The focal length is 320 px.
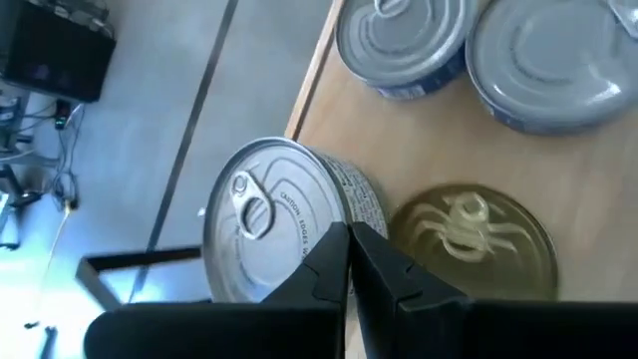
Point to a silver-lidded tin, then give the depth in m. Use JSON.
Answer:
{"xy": [269, 224], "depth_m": 0.143}

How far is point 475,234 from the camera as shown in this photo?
0.16m

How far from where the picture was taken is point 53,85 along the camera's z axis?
1.96m

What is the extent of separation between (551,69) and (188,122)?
5.725 feet

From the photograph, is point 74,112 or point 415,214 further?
point 74,112

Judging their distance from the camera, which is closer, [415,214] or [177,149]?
[415,214]

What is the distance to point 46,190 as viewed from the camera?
2.46 meters

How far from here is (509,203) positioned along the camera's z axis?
0.15 meters

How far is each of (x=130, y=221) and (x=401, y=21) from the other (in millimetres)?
2078

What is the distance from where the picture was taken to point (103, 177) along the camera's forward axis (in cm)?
206.9

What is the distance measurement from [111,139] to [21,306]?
5.437ft

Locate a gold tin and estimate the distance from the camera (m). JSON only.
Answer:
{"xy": [469, 239], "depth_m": 0.161}

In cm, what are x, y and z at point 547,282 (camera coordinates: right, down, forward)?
(10.3, 4.5, 14.5)

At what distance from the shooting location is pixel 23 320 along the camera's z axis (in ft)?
8.09

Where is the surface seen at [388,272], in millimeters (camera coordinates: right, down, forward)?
(14, 19, 70)

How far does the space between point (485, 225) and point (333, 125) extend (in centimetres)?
12.9

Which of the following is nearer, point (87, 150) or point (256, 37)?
point (256, 37)

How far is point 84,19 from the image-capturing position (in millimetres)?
2109

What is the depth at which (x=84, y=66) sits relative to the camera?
206.0 centimetres
